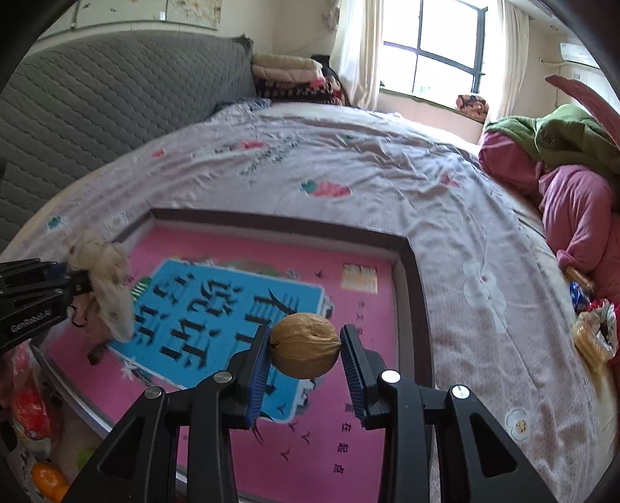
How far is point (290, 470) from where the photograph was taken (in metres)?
0.09

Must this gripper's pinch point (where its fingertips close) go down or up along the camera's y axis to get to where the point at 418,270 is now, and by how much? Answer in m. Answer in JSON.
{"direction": "up", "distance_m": 0.037}

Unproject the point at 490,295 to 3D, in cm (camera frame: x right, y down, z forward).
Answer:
(19.9, 2.7, 20.2)

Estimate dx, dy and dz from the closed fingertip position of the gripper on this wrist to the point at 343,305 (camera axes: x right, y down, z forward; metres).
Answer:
(0.027, -0.009, 0.056)

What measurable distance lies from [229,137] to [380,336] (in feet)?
2.00

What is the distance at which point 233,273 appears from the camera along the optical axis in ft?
0.68

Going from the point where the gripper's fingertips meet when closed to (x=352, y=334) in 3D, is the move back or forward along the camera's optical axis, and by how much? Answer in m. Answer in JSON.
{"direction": "back", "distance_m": 0.023}

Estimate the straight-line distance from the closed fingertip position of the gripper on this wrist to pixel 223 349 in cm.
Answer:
6.6

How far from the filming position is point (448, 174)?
429 millimetres

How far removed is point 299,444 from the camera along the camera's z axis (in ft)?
0.35

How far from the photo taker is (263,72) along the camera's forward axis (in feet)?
4.19

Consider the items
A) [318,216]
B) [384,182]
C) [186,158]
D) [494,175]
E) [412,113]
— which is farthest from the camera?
[412,113]

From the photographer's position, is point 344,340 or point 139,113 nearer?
point 344,340

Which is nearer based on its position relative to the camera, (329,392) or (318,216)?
(329,392)

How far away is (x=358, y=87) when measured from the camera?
1.81m

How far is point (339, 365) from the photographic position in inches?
5.72

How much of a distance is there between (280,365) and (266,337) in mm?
15

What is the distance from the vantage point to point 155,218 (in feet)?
0.84

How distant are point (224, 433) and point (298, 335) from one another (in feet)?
0.18

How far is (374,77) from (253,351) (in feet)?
8.80

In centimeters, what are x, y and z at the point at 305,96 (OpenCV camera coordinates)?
(-1.9, -128.7, 141.1)

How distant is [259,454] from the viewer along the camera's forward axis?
0.330ft

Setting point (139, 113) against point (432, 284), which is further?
point (139, 113)

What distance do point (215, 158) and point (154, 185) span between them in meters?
0.14

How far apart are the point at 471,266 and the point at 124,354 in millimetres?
351

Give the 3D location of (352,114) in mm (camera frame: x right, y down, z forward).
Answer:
(231, -815, 1032)

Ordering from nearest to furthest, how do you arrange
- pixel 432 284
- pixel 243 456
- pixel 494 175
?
pixel 243 456, pixel 432 284, pixel 494 175
